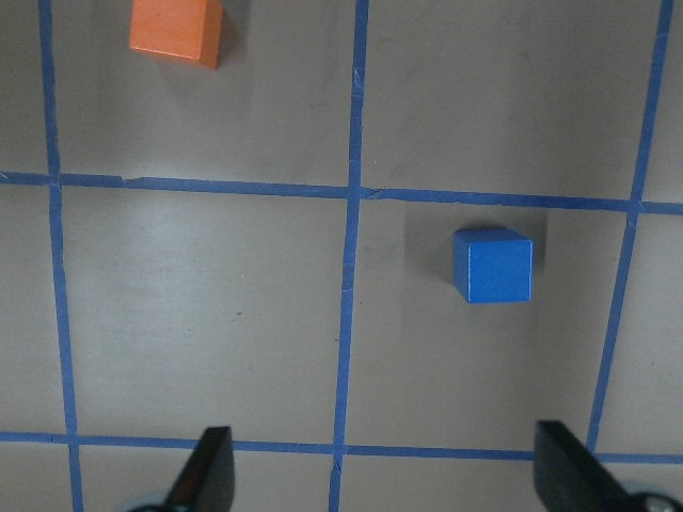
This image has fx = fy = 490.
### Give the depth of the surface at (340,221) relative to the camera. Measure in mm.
About 414 mm

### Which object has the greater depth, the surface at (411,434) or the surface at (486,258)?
The surface at (411,434)

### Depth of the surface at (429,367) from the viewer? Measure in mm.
About 444 mm

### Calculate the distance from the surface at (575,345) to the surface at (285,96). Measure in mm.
About 331 mm

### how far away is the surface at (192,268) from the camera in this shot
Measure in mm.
About 420 mm

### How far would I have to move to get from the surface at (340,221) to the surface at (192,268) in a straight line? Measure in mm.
About 133 mm

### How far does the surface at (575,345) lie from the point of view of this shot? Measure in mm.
About 442 mm

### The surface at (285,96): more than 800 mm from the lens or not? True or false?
False

